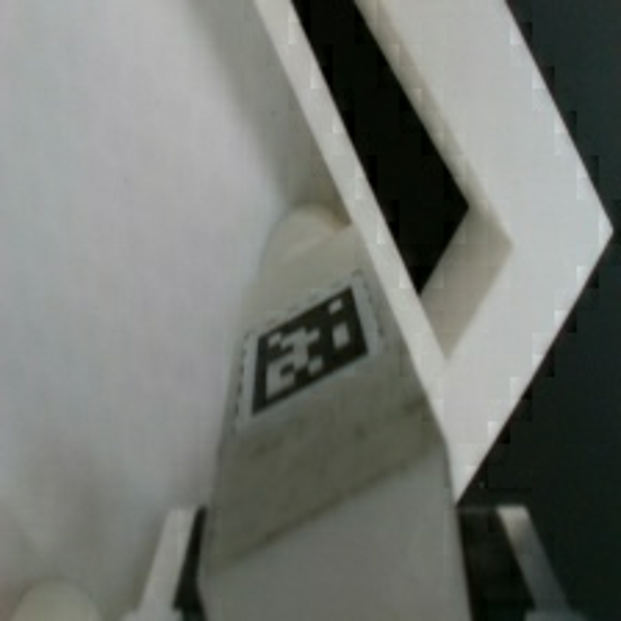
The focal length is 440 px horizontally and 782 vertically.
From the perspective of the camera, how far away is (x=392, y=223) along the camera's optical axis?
137 millimetres

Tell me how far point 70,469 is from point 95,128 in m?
0.063

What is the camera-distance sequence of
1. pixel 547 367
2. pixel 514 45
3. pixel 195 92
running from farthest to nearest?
pixel 547 367
pixel 195 92
pixel 514 45

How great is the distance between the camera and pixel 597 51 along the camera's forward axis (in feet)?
0.436

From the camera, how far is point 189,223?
131 millimetres

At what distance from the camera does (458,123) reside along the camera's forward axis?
0.342ft

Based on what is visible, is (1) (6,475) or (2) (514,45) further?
(1) (6,475)

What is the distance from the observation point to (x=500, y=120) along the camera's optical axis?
0.344 feet

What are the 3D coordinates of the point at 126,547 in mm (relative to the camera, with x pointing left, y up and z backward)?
(63, -46, -148)

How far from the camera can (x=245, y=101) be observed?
4.97 inches

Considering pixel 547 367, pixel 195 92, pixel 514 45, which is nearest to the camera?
pixel 514 45

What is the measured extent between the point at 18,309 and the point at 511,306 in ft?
0.461

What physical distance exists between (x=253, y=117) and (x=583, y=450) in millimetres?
132

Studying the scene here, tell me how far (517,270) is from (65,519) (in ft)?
0.474

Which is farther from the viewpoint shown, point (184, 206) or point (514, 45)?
point (184, 206)

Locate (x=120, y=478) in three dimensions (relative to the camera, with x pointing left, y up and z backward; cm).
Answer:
(6.3, -3.2, -14.3)

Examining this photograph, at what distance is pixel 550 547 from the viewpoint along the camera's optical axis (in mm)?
163

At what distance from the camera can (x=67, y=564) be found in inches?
5.79

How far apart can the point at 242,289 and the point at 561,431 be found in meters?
0.114

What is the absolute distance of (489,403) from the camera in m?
0.118

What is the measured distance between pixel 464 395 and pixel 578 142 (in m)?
0.063

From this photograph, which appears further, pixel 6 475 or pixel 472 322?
pixel 6 475

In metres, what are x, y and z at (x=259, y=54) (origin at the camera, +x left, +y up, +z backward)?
(0.016, 0.040, -0.124)
